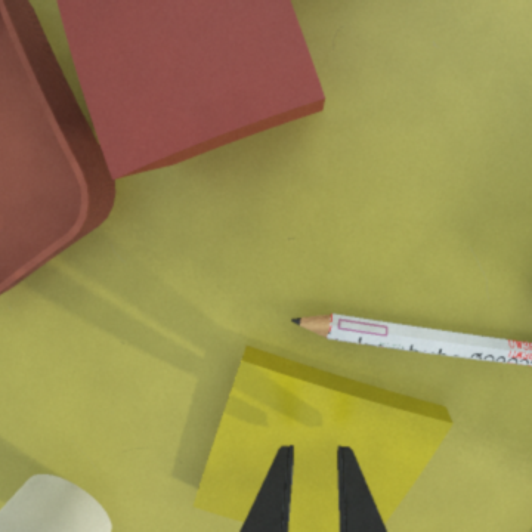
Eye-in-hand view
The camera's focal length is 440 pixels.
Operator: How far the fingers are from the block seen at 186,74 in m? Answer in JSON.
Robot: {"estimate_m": 0.108}
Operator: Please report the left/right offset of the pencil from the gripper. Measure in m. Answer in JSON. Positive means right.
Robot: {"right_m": 0.044}
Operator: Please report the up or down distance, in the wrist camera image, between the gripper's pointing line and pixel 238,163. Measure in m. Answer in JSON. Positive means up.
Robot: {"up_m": 0.083}
